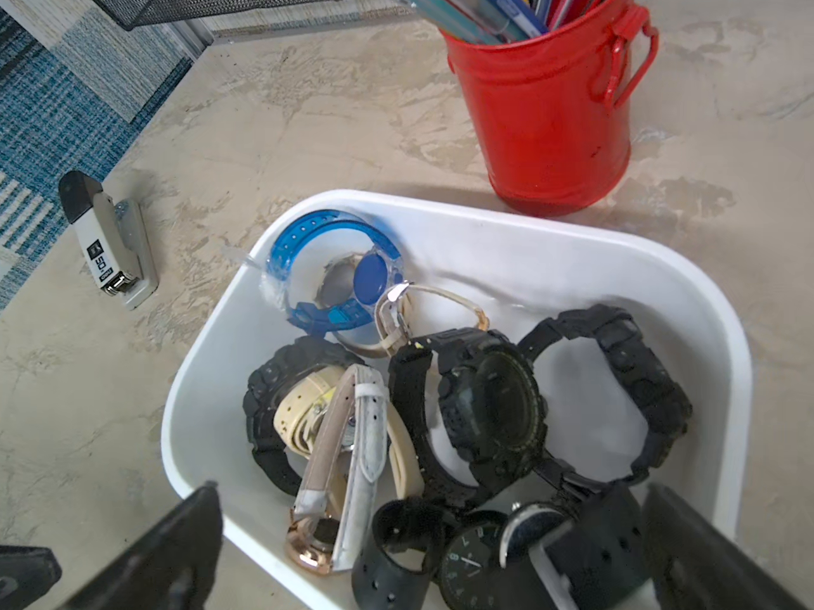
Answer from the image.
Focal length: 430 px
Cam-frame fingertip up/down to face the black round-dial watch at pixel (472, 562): down
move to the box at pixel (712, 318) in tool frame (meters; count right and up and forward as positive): +0.100, +0.006, +0.070
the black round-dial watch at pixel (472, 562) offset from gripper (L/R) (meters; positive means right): +0.015
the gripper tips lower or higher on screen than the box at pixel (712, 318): lower
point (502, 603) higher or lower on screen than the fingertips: lower
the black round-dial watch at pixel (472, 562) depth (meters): 0.170
